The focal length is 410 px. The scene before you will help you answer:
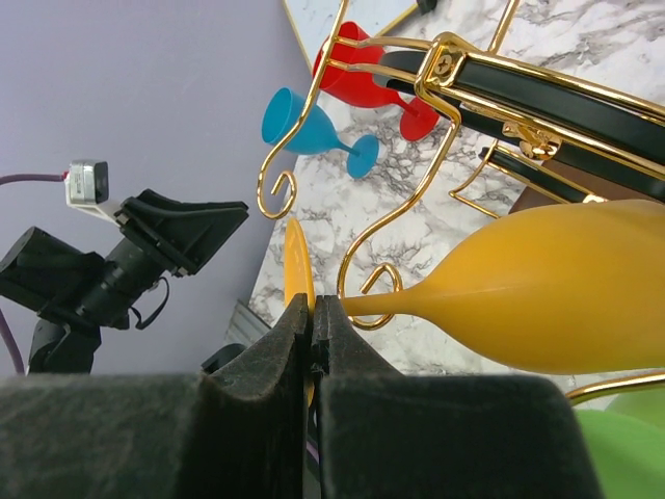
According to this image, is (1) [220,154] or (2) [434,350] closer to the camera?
(2) [434,350]

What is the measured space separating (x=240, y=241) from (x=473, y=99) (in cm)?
74.6

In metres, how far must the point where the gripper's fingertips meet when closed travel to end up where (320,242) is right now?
0.557

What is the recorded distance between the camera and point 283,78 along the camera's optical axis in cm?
82.5

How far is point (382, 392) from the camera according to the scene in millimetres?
34

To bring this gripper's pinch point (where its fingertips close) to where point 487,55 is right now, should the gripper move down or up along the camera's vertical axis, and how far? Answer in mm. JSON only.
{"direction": "up", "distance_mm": 90}

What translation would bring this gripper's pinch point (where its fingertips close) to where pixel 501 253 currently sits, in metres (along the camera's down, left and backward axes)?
(-0.018, -0.074, -0.015)

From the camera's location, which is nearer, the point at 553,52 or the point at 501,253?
the point at 501,253

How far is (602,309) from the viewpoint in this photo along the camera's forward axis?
148mm

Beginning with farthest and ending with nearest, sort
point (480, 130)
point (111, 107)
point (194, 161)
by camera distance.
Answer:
point (194, 161)
point (111, 107)
point (480, 130)

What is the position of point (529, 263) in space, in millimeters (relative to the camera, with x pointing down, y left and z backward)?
(5, -75, -157)

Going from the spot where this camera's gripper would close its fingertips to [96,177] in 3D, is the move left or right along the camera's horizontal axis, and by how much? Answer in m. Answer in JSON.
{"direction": "left", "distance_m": 0.226}

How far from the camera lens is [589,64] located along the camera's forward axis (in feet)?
1.352

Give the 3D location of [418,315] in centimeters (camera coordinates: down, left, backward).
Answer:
(2.7, -3.6, -17.4)

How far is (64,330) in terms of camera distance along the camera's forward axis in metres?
0.423

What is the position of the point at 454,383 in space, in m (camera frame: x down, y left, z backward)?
(0.011, -0.010, -0.035)

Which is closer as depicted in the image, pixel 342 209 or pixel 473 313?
pixel 473 313

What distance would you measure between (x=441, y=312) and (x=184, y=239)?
0.327 metres

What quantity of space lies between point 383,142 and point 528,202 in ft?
0.917

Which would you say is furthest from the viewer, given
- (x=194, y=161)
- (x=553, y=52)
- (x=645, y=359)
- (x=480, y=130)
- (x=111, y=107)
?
(x=194, y=161)

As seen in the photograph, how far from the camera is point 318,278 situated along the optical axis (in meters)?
0.687

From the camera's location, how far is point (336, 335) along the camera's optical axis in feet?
0.336

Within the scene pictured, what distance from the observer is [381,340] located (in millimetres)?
543

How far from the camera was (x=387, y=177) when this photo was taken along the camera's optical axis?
2.006ft

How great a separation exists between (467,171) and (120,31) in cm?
59.0

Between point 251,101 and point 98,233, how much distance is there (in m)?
0.374

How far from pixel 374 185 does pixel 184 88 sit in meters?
0.392
